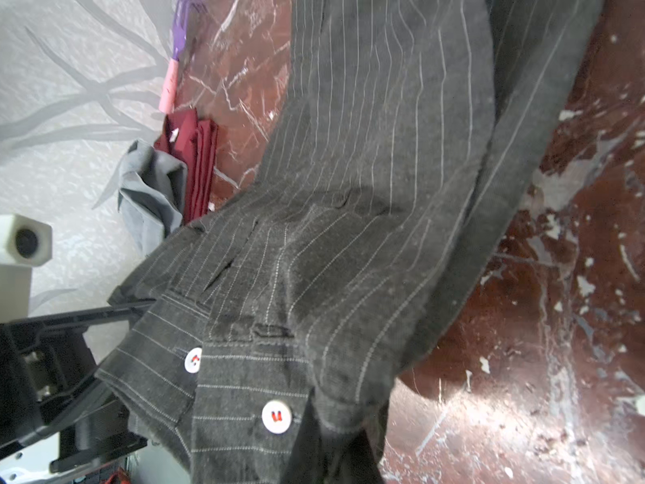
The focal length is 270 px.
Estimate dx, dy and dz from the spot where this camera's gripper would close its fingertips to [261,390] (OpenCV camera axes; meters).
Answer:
(-0.025, 0.004, 0.014)

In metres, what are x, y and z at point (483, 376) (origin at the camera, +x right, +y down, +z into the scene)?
(0.100, 0.079, 0.167)

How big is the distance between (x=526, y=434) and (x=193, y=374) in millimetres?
187

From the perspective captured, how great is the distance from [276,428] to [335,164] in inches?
7.31

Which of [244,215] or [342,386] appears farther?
[244,215]

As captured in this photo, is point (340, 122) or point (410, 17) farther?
point (340, 122)

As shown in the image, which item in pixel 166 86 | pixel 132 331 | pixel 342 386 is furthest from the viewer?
pixel 166 86

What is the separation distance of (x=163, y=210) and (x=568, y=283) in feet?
1.593

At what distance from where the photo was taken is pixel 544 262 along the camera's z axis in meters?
0.150

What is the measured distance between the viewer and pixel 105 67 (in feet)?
1.890

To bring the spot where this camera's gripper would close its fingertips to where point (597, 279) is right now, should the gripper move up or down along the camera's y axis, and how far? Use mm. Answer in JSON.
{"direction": "up", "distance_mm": 33}

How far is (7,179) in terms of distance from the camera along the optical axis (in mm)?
498

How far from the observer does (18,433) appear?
15.3 cm

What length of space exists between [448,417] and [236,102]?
0.432m

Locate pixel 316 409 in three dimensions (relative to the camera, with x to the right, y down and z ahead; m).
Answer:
(-0.002, 0.046, 0.079)

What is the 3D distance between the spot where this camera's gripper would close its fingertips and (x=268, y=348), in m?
0.032

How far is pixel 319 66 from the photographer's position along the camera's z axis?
0.844 feet

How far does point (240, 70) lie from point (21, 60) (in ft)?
1.414

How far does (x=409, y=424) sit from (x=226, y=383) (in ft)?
0.493

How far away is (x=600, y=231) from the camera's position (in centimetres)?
13.6

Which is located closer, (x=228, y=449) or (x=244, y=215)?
(x=228, y=449)

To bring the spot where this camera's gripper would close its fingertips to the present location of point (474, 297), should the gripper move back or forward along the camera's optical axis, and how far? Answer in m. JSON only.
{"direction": "forward", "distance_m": 0.080}

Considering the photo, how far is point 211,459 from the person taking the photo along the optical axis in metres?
0.105

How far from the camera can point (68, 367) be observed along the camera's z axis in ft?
0.567

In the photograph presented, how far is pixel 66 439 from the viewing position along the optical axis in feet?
1.026

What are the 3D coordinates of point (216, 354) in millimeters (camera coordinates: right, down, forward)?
(-47, 47, 122)

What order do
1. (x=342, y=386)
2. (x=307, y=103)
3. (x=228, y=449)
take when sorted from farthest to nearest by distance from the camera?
1. (x=307, y=103)
2. (x=228, y=449)
3. (x=342, y=386)
